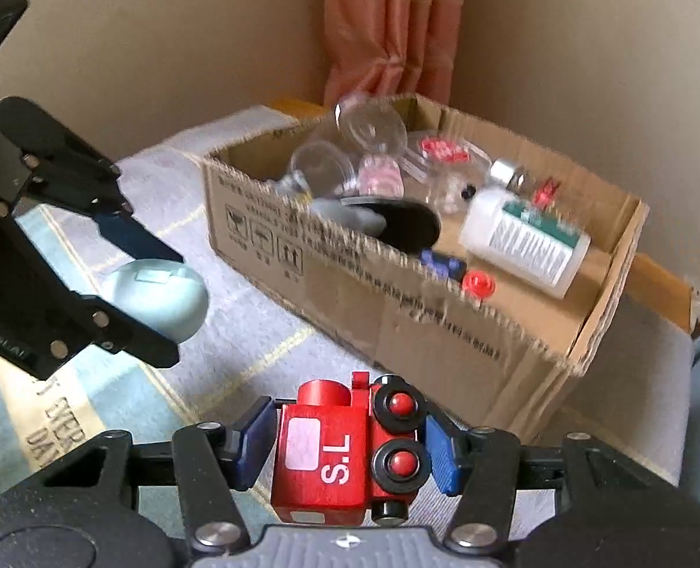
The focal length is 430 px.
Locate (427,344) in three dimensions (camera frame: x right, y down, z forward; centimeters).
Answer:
(3.7, 2.8, 20.4)

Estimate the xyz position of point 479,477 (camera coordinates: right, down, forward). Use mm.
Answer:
(24, 36, 73)

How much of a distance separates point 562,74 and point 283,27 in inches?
21.85

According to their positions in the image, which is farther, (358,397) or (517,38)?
(517,38)

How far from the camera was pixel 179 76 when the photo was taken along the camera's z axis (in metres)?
0.60

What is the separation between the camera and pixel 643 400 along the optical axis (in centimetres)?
24.2

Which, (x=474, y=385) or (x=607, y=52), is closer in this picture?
(x=474, y=385)

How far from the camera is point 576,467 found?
0.239 ft

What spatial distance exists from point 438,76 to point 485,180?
1.635 feet

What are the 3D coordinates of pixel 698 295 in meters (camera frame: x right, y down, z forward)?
(0.744, 0.011, 0.708)

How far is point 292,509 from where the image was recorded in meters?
0.11

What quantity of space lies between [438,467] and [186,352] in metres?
0.18

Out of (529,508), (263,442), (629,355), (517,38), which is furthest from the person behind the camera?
(517,38)

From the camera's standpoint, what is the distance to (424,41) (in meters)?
0.67

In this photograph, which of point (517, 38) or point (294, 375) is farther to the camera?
point (517, 38)

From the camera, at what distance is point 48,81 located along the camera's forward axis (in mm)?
445

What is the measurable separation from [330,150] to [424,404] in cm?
24.6

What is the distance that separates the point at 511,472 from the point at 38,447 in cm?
23.3

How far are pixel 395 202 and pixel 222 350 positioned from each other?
14.1 centimetres

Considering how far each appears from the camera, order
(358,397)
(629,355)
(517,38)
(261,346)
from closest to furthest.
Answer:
(358,397) → (261,346) → (629,355) → (517,38)

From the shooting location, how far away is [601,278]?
0.31m

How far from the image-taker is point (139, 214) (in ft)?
1.10

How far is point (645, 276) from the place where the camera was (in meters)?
0.35
